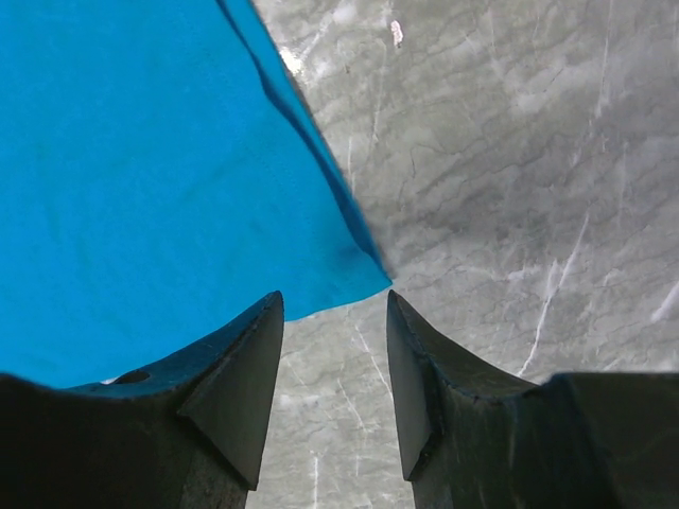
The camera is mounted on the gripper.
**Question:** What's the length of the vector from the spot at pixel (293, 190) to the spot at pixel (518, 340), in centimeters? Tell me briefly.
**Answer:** Roughly 12cm.

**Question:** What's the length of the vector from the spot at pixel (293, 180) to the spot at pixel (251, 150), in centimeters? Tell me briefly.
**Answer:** Roughly 2cm.

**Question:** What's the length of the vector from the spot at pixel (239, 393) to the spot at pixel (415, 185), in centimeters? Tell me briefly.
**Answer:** Roughly 11cm.

